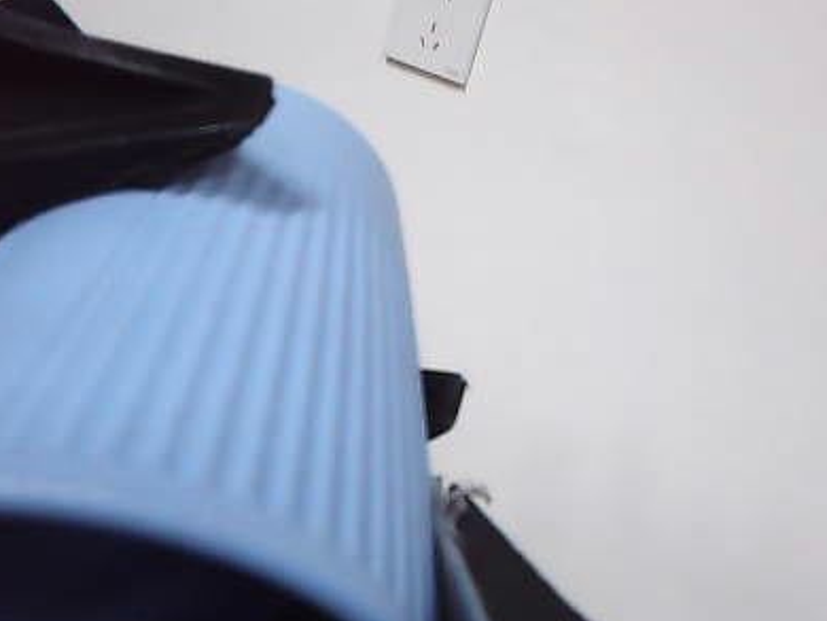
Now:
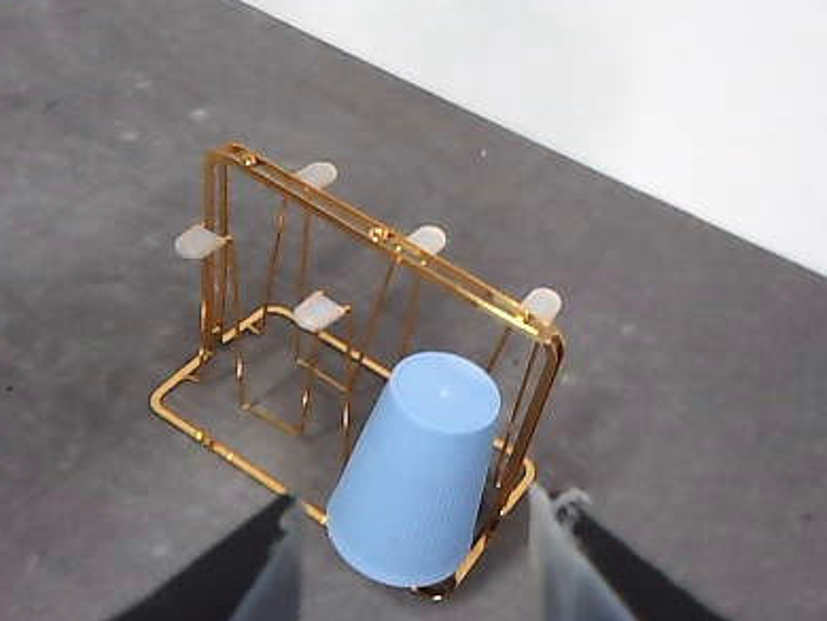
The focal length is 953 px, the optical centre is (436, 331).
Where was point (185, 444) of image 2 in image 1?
out of view
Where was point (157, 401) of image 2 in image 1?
out of view
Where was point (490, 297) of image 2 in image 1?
out of view
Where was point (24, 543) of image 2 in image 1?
out of view
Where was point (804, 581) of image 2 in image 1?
out of view
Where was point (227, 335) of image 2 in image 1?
out of view
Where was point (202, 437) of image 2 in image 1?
out of view
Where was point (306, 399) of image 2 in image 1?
out of view
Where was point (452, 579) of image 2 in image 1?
out of view
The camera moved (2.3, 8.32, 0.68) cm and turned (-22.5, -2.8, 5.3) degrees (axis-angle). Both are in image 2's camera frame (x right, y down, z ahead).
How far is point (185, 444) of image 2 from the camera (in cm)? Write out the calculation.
Same point in image 1: out of view, so can't triangulate
Depth by eye ≈ 59.0 cm
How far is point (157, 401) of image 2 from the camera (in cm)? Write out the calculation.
Same point in image 1: out of view, so can't triangulate
Depth by eye ≈ 60.5 cm
